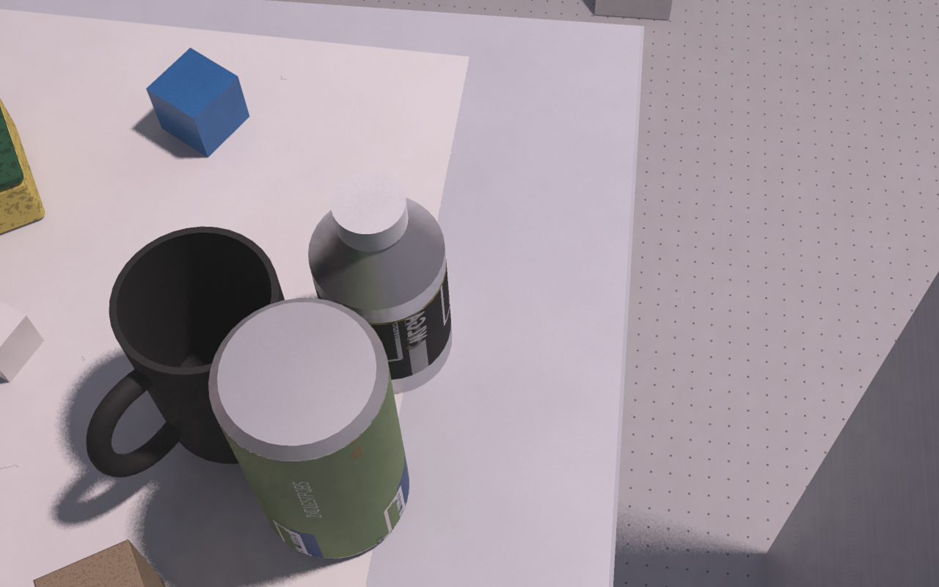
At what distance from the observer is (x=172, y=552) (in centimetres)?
53.5

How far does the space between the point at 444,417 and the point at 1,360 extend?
8.18 inches

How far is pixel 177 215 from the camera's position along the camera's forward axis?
0.623 m

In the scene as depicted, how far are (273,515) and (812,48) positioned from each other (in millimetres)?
1549

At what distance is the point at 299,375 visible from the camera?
0.441 m

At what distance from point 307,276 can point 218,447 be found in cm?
10.5

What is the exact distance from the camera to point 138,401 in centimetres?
57.2

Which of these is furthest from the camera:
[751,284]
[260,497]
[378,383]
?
[751,284]

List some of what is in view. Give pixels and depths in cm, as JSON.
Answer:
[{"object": "block", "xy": [199, 102], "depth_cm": 61.7}, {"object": "can", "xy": [313, 424], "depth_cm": 43.1}]

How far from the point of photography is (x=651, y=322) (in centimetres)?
162.3

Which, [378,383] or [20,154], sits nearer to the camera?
[378,383]

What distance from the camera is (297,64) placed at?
670 mm

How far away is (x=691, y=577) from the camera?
4.764 feet

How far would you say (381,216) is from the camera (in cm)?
47.9

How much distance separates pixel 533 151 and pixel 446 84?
0.065 m

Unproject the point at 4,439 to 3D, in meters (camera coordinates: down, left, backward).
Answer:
(0.068, 0.216, -0.564)

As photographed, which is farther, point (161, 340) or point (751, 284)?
point (751, 284)

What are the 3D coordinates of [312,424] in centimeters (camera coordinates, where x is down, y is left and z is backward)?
(4.6, 5.6, -43.1)
